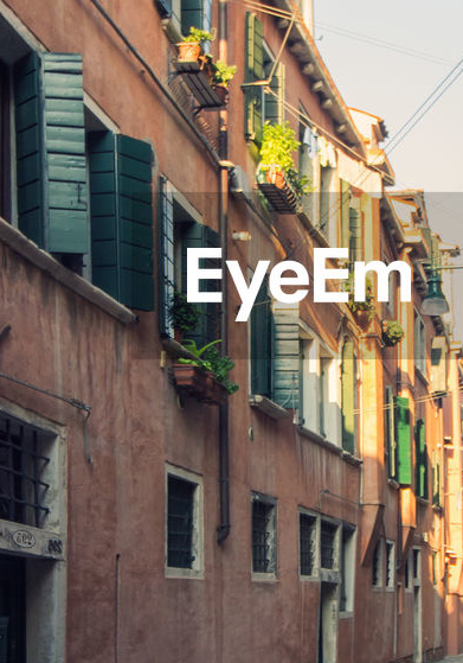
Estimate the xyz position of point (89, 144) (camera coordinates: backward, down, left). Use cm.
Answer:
(-1086, -144, 109)

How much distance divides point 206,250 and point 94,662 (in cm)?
462

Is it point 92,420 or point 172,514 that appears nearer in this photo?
point 92,420

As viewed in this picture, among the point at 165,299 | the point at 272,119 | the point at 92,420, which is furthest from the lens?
the point at 272,119

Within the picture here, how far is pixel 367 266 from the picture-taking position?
22888 millimetres

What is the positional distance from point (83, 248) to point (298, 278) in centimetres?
911

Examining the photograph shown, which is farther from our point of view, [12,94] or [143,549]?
[143,549]

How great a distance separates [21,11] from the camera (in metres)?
9.17

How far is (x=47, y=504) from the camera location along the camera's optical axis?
956 cm

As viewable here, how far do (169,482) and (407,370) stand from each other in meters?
18.9

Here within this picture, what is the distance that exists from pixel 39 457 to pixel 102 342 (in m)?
1.39

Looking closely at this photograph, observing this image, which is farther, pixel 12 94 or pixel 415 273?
pixel 415 273

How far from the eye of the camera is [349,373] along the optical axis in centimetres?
2309

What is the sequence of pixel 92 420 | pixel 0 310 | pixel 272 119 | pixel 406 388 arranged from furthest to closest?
pixel 406 388 → pixel 272 119 → pixel 92 420 → pixel 0 310

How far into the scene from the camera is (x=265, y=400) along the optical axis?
52.0ft

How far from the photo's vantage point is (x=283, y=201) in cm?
1619

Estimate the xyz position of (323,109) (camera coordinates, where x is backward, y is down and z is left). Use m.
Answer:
(-20.95, -3.31, -1.38)

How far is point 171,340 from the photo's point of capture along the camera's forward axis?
1228 centimetres

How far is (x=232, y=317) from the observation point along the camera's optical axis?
1493 cm

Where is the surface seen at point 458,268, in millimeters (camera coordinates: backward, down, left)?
(-17877, -801, -2901)

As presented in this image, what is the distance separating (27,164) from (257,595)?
7.70 m

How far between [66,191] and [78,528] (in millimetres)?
2367

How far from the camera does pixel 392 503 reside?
27580 millimetres
